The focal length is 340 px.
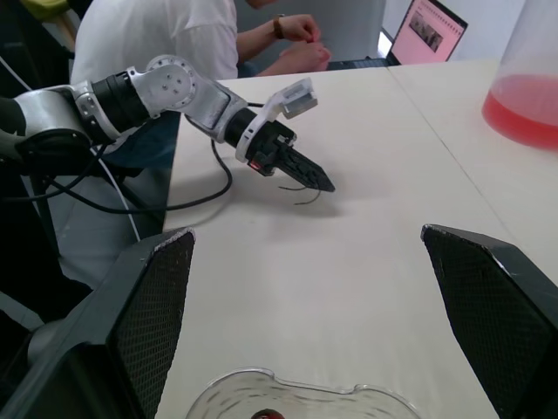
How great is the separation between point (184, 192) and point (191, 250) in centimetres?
36.0

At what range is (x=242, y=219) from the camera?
406 millimetres

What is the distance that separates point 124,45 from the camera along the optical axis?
0.718 m

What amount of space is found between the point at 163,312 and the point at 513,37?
23.84 inches

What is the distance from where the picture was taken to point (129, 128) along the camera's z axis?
36.8 centimetres

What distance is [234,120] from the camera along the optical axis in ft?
1.282

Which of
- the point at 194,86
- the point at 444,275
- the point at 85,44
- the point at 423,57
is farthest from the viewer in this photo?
the point at 423,57

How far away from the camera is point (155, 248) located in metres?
0.076

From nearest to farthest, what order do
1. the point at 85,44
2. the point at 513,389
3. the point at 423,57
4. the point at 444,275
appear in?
the point at 513,389 < the point at 444,275 < the point at 85,44 < the point at 423,57

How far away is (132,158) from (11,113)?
0.564 meters

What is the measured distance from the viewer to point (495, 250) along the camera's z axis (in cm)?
7.4

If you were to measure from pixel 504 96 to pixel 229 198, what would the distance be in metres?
0.429

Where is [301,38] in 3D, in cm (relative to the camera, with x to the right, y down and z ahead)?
(5.3, -44.7, 89.5)

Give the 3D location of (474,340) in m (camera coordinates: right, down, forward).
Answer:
(0.045, 0.030, 0.078)

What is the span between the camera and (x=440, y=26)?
90.8cm

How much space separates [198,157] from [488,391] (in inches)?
18.22

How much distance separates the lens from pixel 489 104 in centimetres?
53.1

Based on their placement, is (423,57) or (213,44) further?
(423,57)

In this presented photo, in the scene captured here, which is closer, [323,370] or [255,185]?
[323,370]

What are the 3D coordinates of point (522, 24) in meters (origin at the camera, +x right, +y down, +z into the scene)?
(0.329, -0.252, 0.463)

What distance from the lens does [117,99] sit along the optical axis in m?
0.347

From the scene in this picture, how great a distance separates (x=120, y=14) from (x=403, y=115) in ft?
1.982

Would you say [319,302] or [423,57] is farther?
[423,57]
